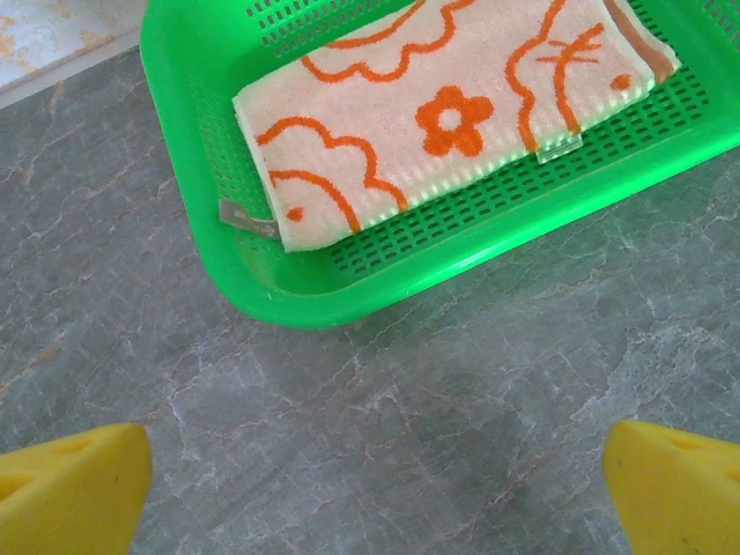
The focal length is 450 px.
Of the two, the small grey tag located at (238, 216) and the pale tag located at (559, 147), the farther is the pale tag.
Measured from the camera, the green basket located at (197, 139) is 10.3 inches away.
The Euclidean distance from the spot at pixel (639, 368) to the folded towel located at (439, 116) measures 7.9 inches.
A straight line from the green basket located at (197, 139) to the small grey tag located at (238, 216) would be 2.2 inches long.
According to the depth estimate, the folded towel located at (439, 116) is 11.5 inches from the camera.
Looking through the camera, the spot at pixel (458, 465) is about 11.0 inches away.
